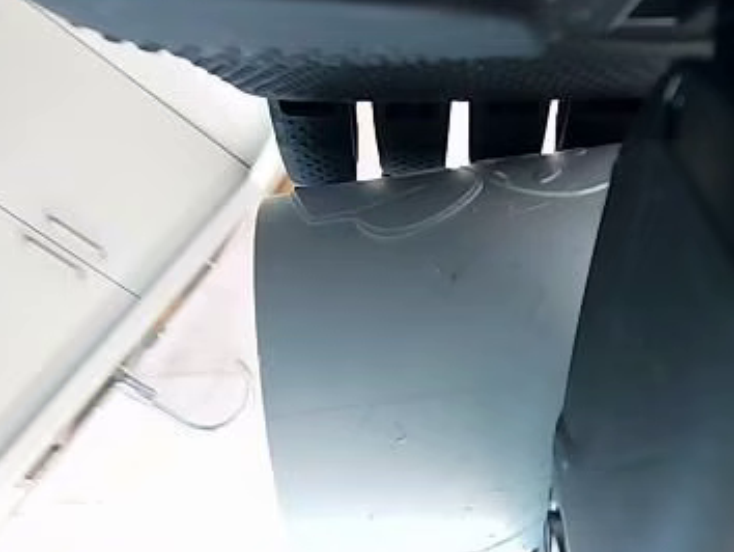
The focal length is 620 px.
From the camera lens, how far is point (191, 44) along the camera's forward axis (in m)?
0.069

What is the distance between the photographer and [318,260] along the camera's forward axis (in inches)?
3.97

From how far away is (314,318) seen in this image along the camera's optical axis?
9.7 centimetres

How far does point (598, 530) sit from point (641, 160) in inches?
1.64

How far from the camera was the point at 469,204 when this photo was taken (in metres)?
0.100

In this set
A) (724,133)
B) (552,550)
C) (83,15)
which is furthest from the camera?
(552,550)

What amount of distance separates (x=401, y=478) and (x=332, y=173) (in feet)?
0.227

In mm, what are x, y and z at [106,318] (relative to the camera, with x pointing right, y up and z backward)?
(-484, -79, -1230)

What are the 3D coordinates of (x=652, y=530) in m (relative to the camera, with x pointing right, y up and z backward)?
(0.028, -0.025, -0.059)

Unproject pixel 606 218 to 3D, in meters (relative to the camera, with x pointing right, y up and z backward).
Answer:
(0.025, 0.006, -0.063)

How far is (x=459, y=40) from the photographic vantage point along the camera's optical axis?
0.061 metres

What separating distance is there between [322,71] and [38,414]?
4.044 ft

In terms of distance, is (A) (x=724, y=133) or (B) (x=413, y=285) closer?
(A) (x=724, y=133)

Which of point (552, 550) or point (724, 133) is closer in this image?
point (724, 133)

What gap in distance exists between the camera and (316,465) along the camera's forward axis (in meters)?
0.096

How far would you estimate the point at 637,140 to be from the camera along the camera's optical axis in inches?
2.12

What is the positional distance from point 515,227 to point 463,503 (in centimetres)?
4.3

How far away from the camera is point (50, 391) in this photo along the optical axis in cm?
118.1

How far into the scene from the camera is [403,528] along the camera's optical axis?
0.319 feet

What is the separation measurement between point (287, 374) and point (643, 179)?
6.1 centimetres

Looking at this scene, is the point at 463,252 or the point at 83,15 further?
the point at 463,252

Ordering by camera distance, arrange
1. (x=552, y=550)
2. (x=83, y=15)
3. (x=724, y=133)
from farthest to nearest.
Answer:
(x=552, y=550)
(x=83, y=15)
(x=724, y=133)
